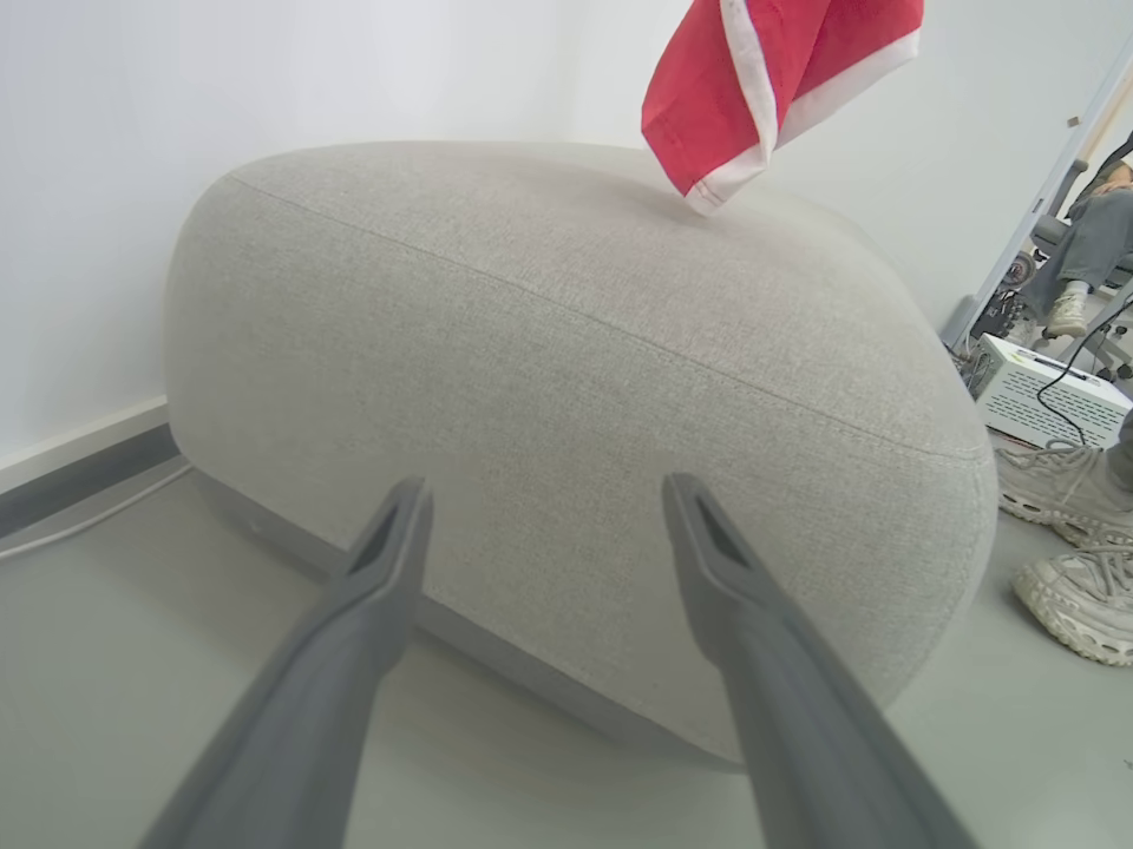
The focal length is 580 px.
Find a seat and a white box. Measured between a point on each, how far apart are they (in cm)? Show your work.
Seat: pixel (569, 377), depth ≈ 30.6 cm
White box: pixel (1042, 390), depth ≈ 112.6 cm
Gap in the image plane ≈ 96.0 cm
Depth gap = 112.6 - 30.6 = 82.0 cm
Straight-line distance = √(gap in the image plane² + depth gap²) = √(96.0² + 82.0²) = 126.3 cm
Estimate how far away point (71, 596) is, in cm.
45.2
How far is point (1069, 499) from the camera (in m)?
0.914
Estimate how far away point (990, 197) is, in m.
1.230
